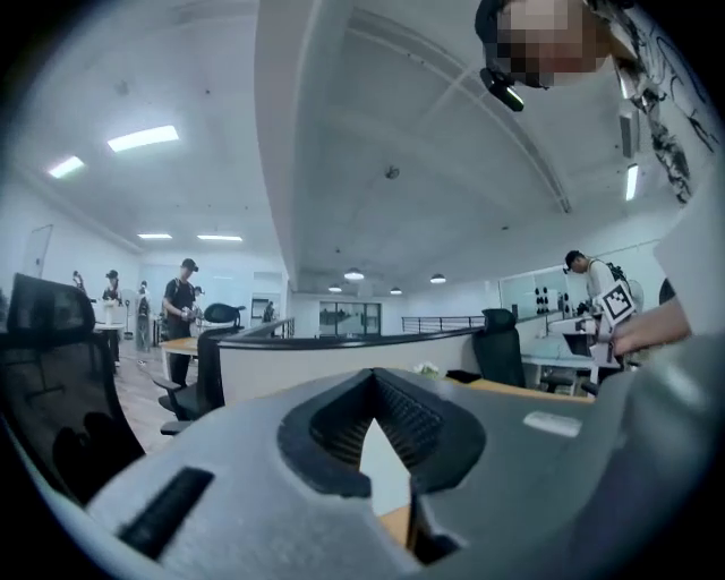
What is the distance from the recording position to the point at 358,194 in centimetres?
242.4

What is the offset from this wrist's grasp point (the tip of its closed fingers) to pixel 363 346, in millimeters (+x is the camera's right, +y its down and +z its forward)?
(-22, 200, 614)

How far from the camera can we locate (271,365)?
1.874 ft

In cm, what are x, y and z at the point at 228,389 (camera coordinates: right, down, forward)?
(-52.5, 38.5, 49.1)

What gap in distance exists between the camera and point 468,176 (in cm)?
198.3

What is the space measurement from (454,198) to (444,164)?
73.2 cm

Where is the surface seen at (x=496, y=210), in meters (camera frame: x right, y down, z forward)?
(2.413, -1.447, 2.560)

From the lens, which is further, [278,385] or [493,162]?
[493,162]

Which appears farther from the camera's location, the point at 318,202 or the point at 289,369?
the point at 318,202

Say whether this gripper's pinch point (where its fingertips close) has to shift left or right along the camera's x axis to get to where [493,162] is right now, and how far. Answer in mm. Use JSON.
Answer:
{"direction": "right", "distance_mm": 1707}

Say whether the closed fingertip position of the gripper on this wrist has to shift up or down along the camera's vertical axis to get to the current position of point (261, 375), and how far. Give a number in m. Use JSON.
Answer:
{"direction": "down", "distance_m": 0.280}

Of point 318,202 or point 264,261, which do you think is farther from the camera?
point 264,261

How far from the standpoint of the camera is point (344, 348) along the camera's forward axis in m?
0.692

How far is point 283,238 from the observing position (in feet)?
6.800

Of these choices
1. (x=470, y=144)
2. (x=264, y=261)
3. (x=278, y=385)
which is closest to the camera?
(x=278, y=385)

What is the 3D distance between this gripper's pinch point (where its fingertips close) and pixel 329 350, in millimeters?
612

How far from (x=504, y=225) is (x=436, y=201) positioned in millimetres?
1850

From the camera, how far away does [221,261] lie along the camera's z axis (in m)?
3.321

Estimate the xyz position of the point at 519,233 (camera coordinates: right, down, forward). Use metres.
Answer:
(3.463, -1.229, 3.017)

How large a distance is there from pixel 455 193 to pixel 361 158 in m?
1.560

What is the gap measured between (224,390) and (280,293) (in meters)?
3.726

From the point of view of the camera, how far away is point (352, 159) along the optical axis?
6.039ft

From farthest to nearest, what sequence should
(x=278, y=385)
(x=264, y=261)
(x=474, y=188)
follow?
(x=264, y=261) > (x=474, y=188) > (x=278, y=385)

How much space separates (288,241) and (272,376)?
199.9 cm

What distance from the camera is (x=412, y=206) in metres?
2.695

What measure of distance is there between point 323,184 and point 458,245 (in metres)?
3.294

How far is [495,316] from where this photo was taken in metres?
0.979
